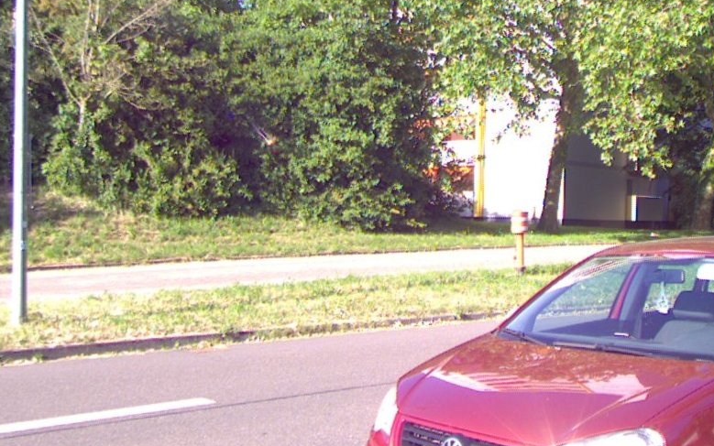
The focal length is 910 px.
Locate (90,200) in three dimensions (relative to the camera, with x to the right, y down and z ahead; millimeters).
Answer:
(-6110, -504, 20714)

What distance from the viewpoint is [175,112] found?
73.7ft

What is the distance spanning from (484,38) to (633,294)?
19.0 metres

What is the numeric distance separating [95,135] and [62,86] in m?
2.31

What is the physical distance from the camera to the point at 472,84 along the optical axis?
2341 cm

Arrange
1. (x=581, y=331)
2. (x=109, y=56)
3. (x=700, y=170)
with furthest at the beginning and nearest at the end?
1. (x=700, y=170)
2. (x=109, y=56)
3. (x=581, y=331)

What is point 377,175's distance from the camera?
24.9m

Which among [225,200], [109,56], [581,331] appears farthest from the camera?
[225,200]

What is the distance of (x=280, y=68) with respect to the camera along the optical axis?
24362 mm

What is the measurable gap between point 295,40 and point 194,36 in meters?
2.85

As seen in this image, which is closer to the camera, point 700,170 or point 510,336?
point 510,336

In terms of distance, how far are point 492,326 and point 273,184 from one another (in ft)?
63.3

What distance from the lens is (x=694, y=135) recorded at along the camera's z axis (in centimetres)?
4411

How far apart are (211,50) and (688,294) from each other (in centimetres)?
1799

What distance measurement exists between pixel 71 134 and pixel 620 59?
1421cm

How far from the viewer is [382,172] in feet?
83.4

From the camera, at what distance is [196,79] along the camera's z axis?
23.7 m

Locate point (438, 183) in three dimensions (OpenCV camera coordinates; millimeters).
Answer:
(2678, -1258, 30045)

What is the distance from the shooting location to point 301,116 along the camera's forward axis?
79.6 ft

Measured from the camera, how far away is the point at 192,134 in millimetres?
23120

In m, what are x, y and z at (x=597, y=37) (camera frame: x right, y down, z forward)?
(6.42, -4.78, 24.42)

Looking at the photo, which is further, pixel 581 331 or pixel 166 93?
pixel 166 93

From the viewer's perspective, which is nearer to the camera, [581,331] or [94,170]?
[581,331]
